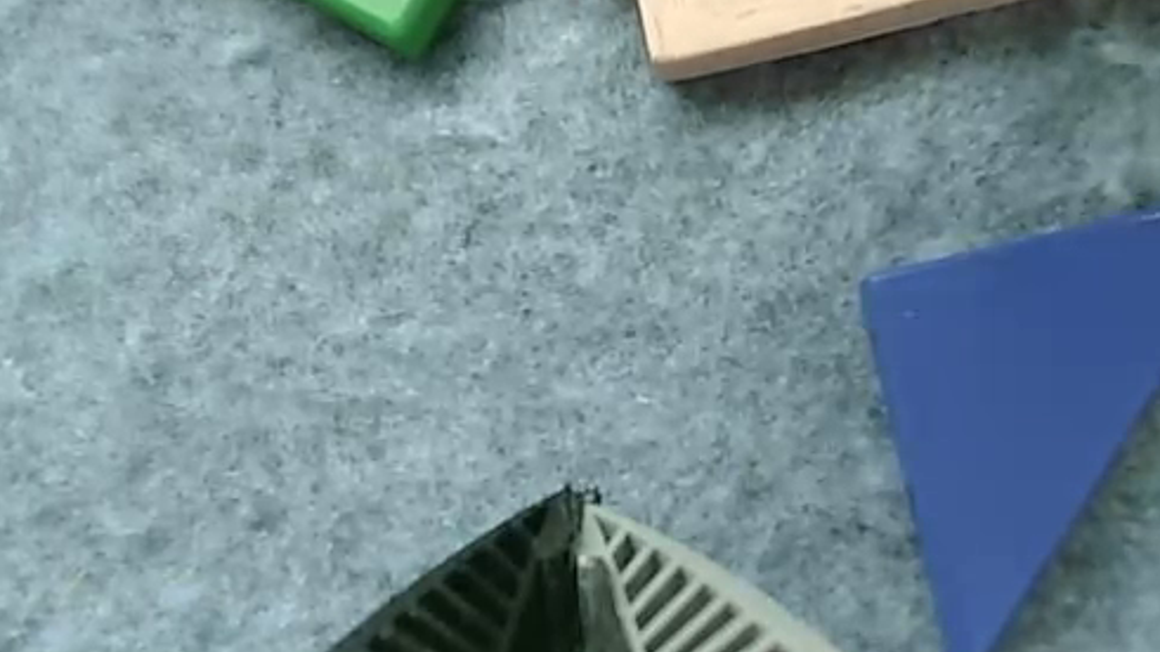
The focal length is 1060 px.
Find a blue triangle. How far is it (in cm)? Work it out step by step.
Pixel: (1052, 390)
Edges: (874, 276), (1125, 436)
Span in pixels = √((1125 − 874)² + (436 − 276)²) = 298 px
Actual span ≈ 3.2 cm
Distance = focal length × actual span / span in pixels = 1060 × 3.2 / 298 = 11.4 cm
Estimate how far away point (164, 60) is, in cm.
14.9
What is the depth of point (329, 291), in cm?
14.3
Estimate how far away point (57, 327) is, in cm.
14.9
